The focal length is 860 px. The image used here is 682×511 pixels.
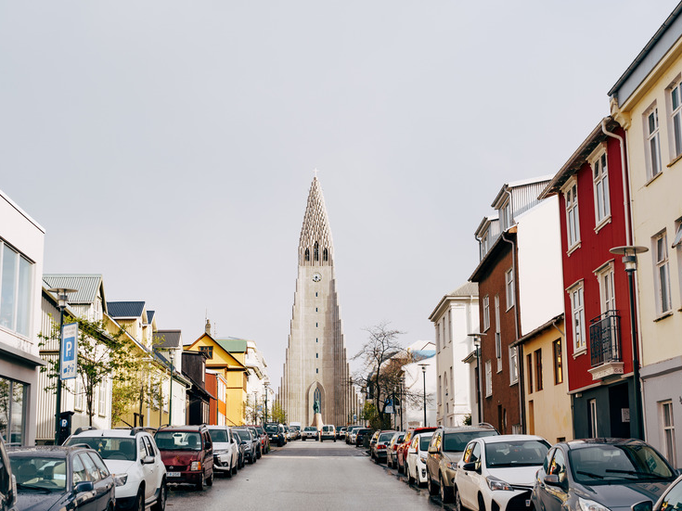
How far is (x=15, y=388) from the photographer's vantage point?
23.5 meters

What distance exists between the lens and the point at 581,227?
23.9m

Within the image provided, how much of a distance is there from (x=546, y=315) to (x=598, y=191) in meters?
10.5

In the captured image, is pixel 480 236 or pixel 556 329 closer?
pixel 556 329

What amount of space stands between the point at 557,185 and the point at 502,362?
12074mm

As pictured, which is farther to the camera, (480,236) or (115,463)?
(480,236)

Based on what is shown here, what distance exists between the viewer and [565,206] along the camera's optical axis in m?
25.7

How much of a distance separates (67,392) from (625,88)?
21.4 meters

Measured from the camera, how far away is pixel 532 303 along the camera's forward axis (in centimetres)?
3204

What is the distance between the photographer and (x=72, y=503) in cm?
975

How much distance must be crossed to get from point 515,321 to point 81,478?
24377mm

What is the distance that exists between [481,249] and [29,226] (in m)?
25.9

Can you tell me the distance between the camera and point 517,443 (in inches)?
628

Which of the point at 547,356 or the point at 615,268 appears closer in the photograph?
the point at 615,268

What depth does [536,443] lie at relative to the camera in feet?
52.9

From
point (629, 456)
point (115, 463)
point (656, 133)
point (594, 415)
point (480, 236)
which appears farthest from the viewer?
point (480, 236)

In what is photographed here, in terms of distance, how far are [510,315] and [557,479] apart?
23156 mm

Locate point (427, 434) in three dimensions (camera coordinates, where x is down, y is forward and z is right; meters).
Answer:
(5.59, 26.91, 2.69)

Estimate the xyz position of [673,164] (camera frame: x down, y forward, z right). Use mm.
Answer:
(-1792, 17117, 6543)

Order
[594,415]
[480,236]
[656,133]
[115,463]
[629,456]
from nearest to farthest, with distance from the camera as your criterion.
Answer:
[629,456]
[115,463]
[656,133]
[594,415]
[480,236]

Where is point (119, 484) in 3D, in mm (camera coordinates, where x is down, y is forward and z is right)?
(3747, 13964, -3626)

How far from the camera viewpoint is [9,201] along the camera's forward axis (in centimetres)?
2236

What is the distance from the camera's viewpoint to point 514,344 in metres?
32.4
